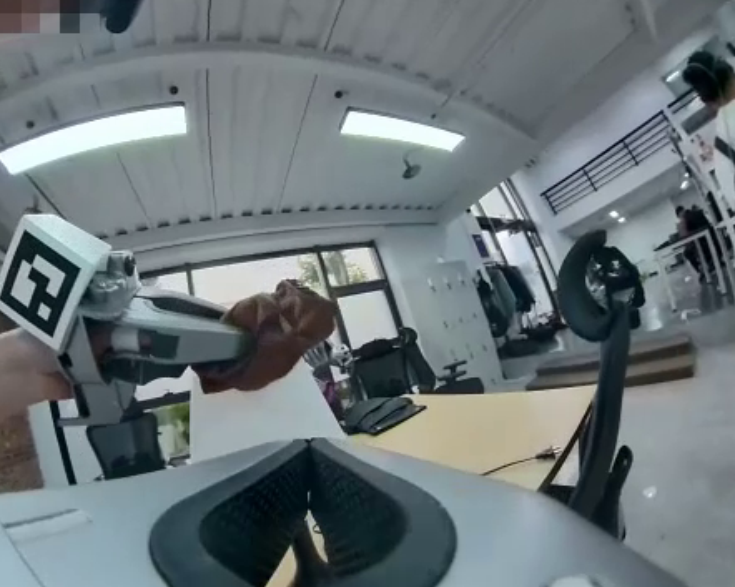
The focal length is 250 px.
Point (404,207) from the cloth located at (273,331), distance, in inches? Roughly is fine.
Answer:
They're about 158 in apart.
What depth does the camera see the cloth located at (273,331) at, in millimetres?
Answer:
Looks like 184 mm.
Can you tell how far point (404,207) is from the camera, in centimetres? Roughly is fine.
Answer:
Roughly 391 cm.
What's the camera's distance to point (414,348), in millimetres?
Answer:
2484 mm from the camera.
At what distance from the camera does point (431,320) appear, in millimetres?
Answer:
3042 mm or so.
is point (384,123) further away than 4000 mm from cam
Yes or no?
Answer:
no
